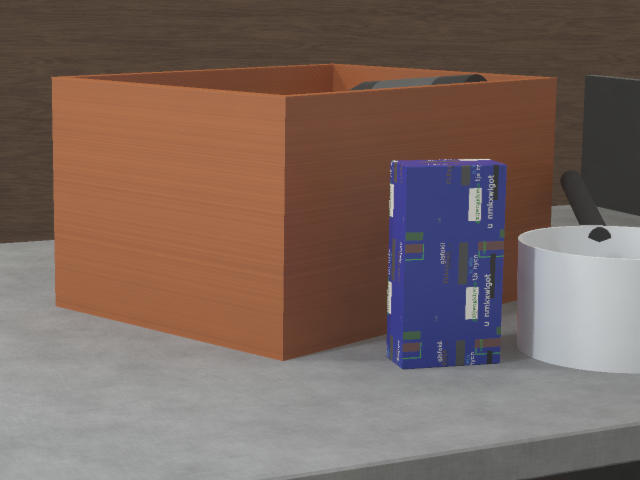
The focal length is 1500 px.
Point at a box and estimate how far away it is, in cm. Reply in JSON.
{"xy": [445, 262], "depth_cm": 121.9}
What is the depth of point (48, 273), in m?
1.60
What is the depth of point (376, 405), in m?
1.12
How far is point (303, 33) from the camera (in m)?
4.39
